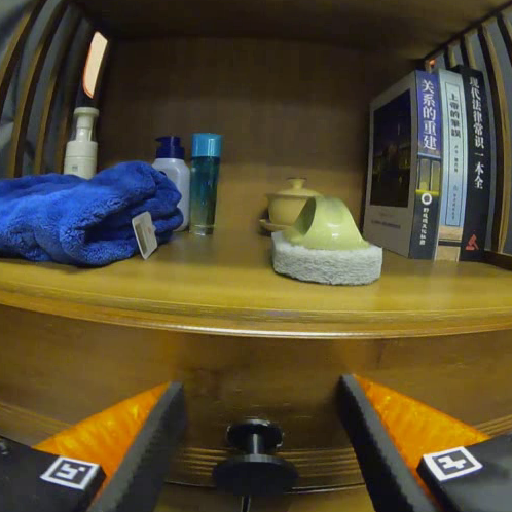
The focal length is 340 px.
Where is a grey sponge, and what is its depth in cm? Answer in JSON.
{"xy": [325, 266], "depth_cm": 21.4}
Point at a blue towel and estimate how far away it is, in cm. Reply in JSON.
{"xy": [56, 217], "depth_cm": 19.0}
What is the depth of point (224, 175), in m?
0.515
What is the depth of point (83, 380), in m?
0.144
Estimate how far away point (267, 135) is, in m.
0.503
